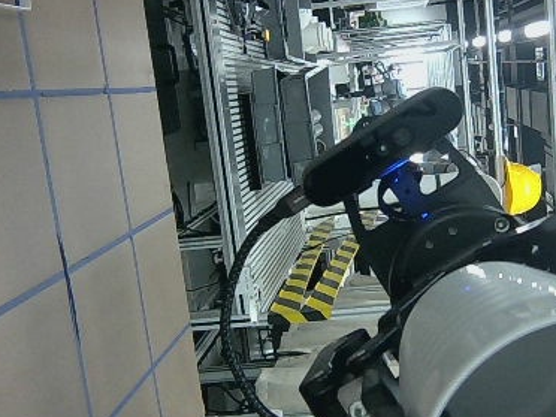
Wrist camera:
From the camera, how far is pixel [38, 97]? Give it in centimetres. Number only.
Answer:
94.2
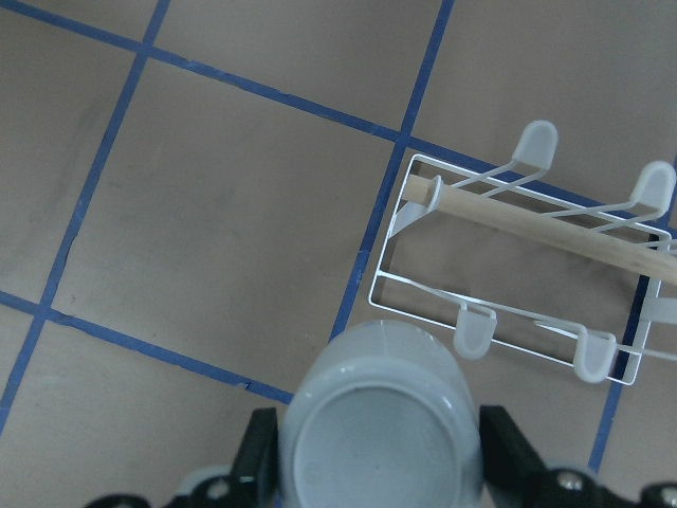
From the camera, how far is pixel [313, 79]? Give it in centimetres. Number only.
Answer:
42.4
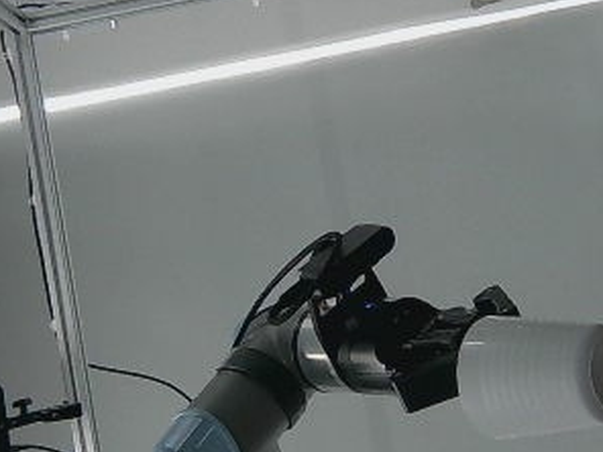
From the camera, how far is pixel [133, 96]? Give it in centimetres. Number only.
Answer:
254.4
